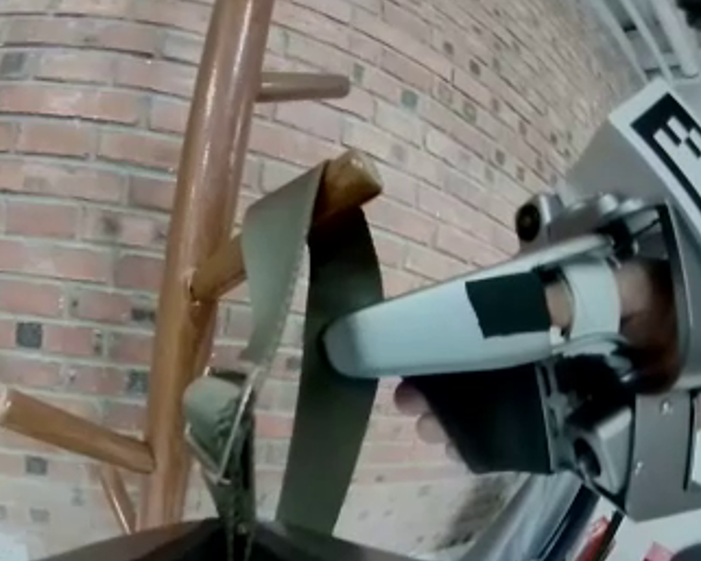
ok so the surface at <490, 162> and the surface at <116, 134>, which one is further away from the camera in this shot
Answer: The surface at <490, 162>
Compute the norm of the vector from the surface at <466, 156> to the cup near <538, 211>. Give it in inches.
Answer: I don't see the cup anywhere in the frame.
